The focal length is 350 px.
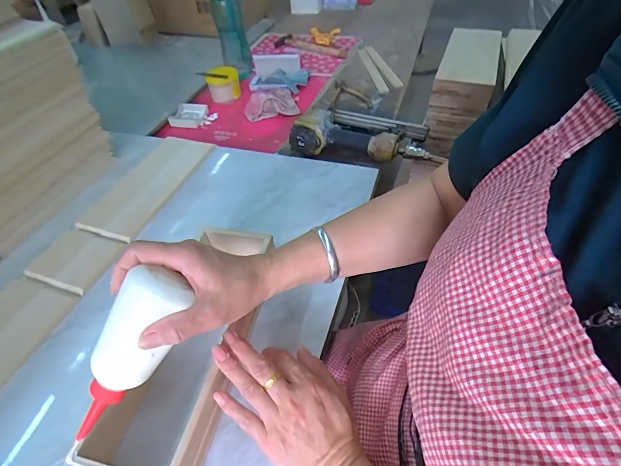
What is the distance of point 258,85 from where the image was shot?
2.961ft

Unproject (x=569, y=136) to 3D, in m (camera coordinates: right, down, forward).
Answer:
(0.141, -0.053, 0.193)

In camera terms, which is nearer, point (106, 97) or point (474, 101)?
point (474, 101)

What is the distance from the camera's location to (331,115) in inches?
28.04

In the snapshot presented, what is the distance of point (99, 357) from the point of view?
0.929 ft

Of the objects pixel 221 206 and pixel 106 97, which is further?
pixel 106 97

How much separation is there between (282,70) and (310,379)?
820mm

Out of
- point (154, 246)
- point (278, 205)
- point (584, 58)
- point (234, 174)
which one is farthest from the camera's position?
point (234, 174)

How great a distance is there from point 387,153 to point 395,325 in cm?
30.3

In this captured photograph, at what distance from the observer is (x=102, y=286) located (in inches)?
18.37

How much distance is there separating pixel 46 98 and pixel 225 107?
0.40 m

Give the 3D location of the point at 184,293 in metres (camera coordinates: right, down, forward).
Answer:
(-0.106, 0.050, 0.287)

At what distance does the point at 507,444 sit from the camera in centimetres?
15.4

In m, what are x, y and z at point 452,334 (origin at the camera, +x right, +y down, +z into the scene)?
(0.081, 0.058, 0.198)

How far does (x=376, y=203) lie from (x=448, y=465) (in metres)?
0.25

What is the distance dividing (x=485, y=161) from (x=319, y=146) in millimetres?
425

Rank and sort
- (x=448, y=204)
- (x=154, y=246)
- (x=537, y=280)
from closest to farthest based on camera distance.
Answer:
(x=537, y=280) < (x=154, y=246) < (x=448, y=204)

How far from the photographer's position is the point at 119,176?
0.69 meters

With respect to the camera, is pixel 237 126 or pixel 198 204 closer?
pixel 198 204

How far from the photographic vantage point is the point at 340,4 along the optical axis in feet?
4.28

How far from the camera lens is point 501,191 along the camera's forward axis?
0.23m

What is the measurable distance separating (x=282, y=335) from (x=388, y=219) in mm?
186

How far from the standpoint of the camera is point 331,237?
0.36m
